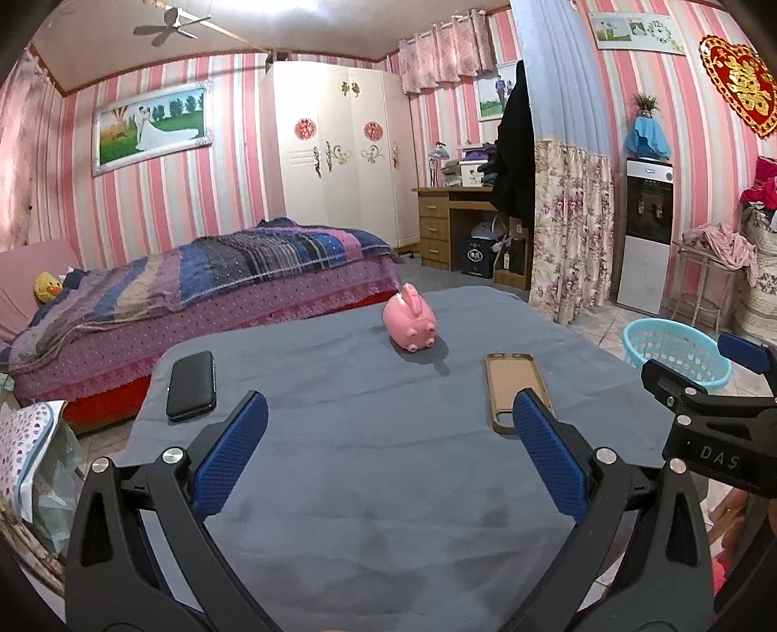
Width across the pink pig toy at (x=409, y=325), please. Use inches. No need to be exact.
The pink pig toy at (x=409, y=325): about 4 inches.
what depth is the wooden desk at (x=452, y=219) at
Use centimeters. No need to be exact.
About 241 centimeters from the camera.
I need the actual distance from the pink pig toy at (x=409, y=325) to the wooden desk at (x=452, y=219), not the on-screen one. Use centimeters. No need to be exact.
About 219 centimeters, straight-line.
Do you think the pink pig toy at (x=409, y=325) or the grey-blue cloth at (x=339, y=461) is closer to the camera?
The nearer one is the grey-blue cloth.
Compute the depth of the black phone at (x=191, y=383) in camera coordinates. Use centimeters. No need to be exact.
Approximately 37 centimeters.
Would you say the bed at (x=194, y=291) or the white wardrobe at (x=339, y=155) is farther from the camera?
The white wardrobe lies farther out.
